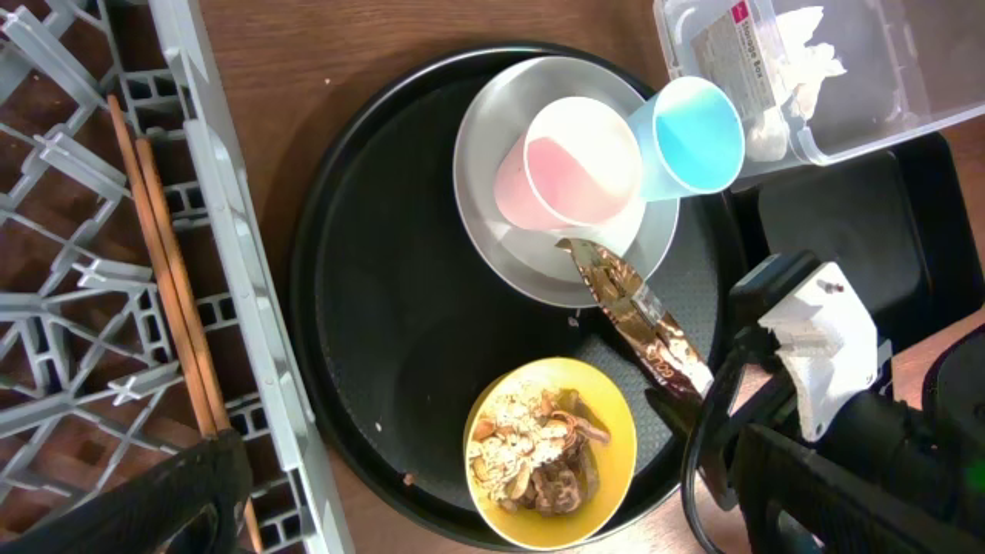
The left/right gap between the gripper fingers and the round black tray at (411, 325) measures 5.5 cm left.
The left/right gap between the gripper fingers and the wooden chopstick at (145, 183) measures 19.2 cm left.
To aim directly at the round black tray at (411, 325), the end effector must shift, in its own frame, down.
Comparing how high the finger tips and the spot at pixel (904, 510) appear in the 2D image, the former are higher.
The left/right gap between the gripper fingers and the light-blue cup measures 13.9 cm right.
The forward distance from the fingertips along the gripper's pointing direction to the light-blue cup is 30.2 cm.
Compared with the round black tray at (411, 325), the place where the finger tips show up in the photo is lower.
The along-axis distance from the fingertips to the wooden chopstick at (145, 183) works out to 19.7 cm.
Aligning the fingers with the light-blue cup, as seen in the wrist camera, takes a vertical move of 1.3 cm up.
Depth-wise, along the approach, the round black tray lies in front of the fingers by 22.2 cm.
